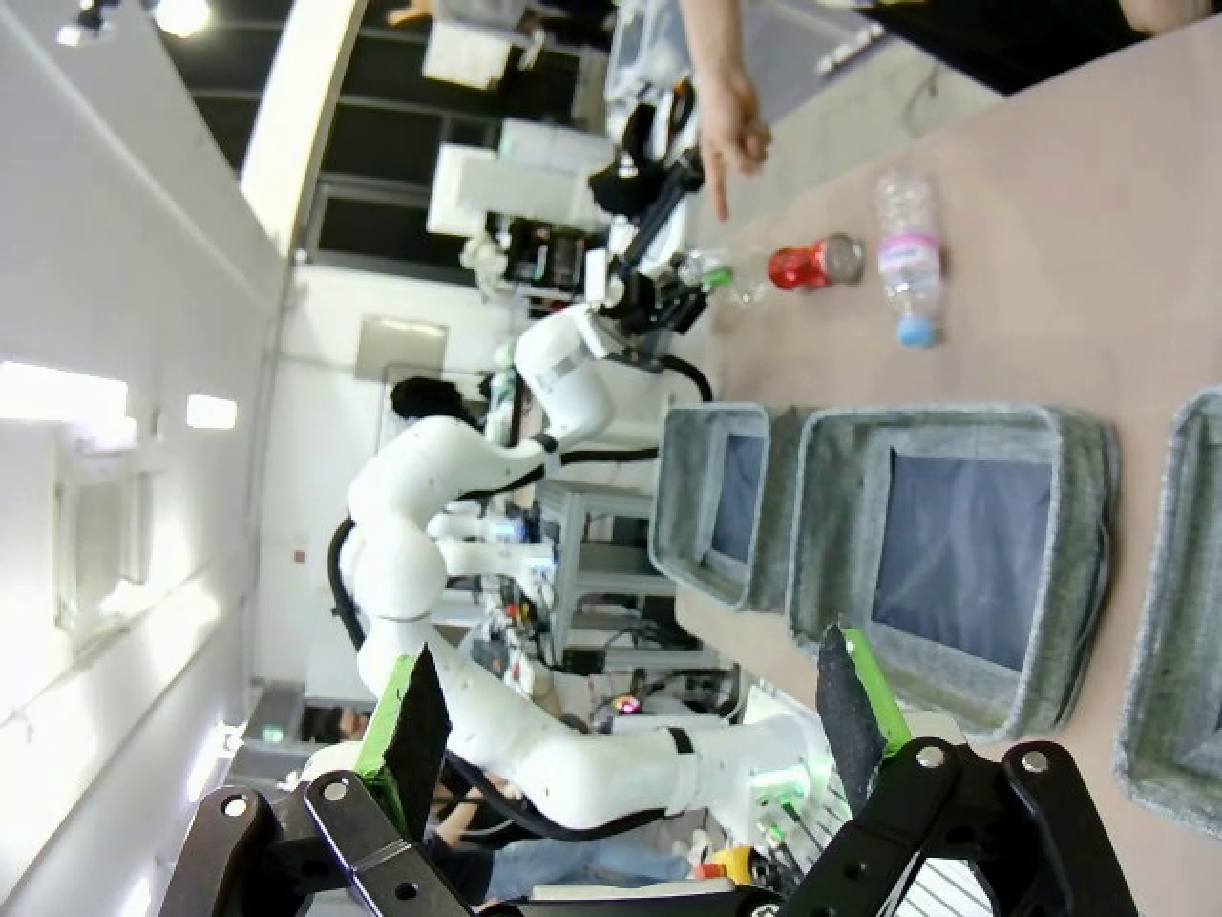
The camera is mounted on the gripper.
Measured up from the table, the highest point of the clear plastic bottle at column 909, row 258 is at 4.8 cm.
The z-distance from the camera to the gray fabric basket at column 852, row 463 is 63.1 cm.
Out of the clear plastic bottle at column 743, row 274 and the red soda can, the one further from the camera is the clear plastic bottle.
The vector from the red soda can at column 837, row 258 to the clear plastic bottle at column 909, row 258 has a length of 12.9 cm.
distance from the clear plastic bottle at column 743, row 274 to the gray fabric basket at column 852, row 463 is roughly 42.5 cm
